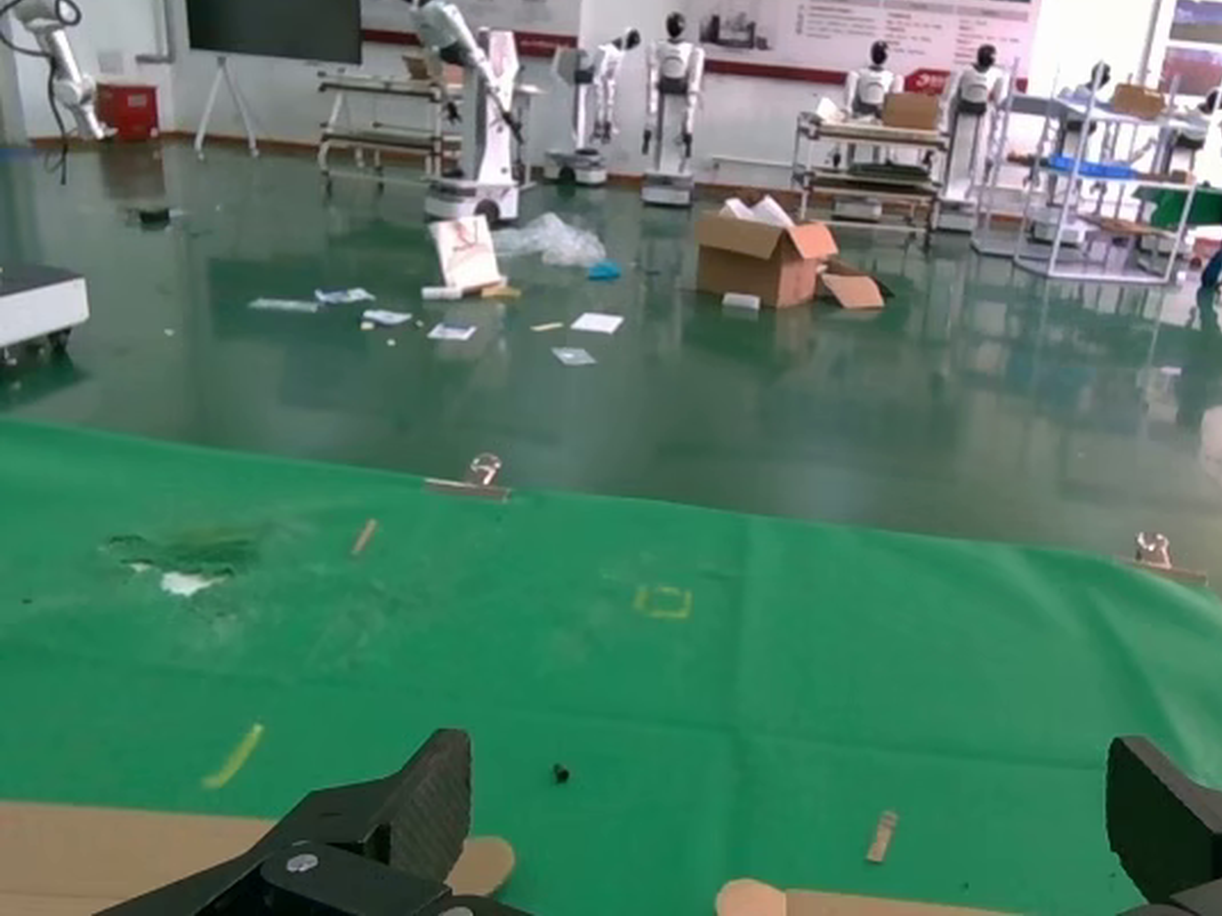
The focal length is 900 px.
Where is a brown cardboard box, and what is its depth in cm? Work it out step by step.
Position in the image: (754, 259)
Endpoints: (699, 256), (815, 267)
Apparent size = sqrt((815 - 699)^2 + (267 - 256)^2) = 117 px
Actual size: about 56.7 cm
Distance from the camera = focal length * actual size / apparent size = 900 * 56.7 / 117 = 436.2 cm
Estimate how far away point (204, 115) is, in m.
7.067
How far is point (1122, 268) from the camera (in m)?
5.967
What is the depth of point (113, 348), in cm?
304.9
